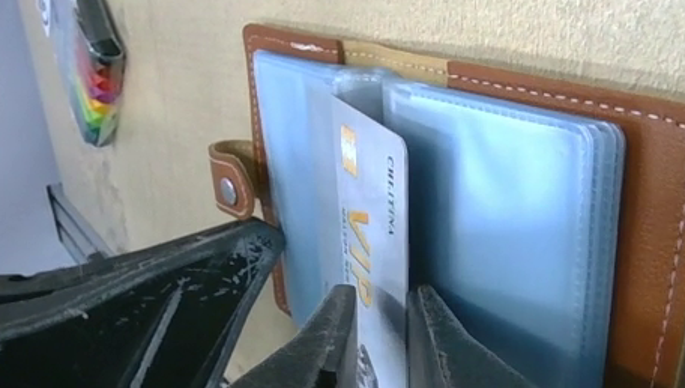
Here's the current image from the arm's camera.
Is it the case that pixel (502, 286) is closer to the camera than pixel (325, 387)?
(A) No
(B) Yes
A
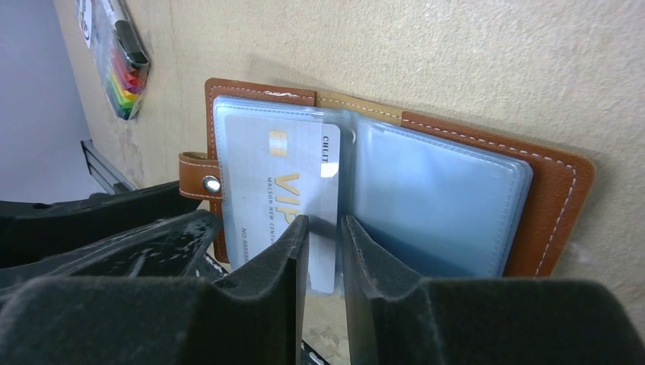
Is it the case that pixel (84, 17) is closer to the camera than pixel (342, 229)?
(A) No
(B) Yes
A
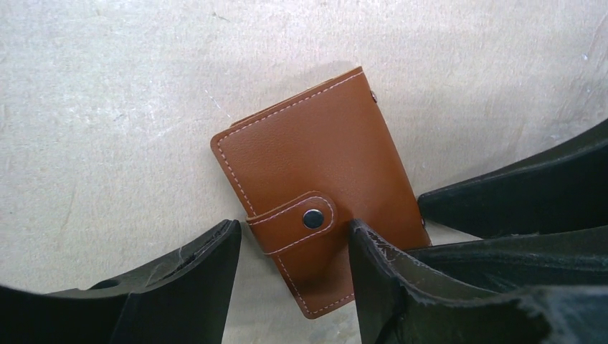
Is it the case that pixel (224, 242) is closer to the camera than pixel (398, 78)?
(A) Yes
(B) No
A
